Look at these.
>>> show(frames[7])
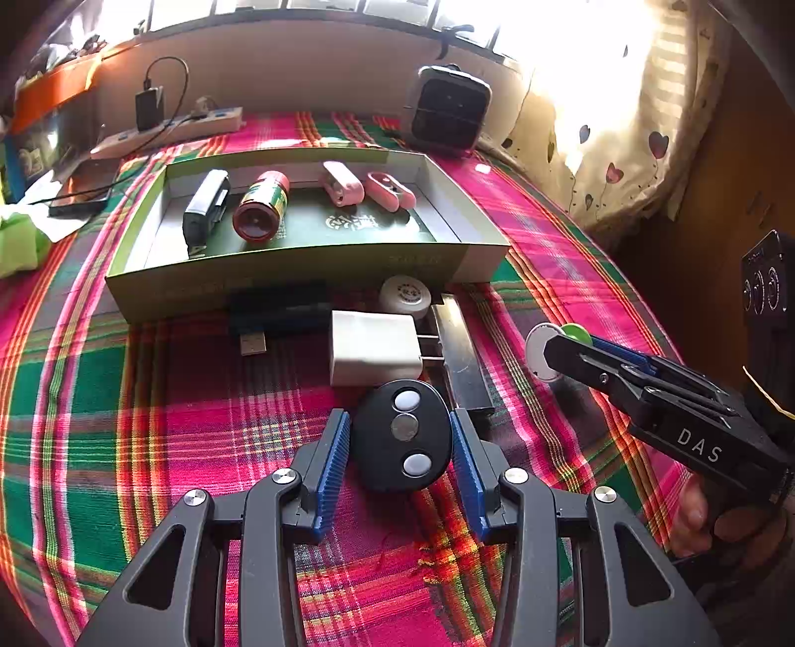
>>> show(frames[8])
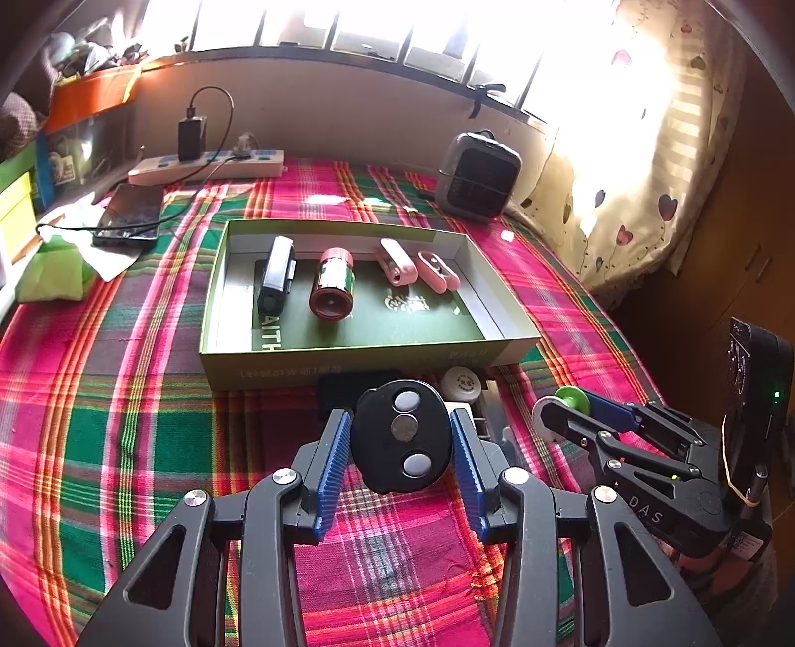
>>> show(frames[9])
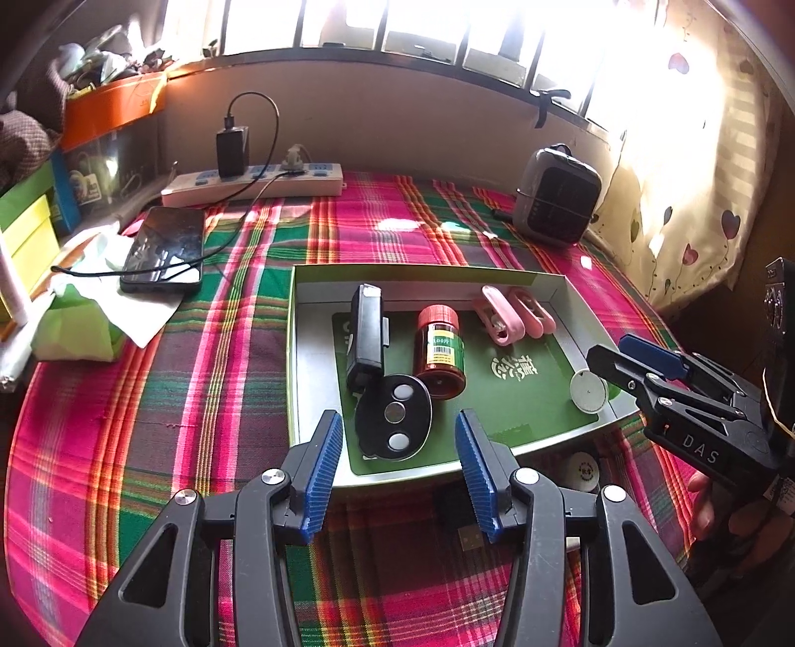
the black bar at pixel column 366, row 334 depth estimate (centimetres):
17.6
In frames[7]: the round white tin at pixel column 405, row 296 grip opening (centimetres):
2.8
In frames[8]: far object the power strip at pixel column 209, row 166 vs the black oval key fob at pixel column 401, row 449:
power strip
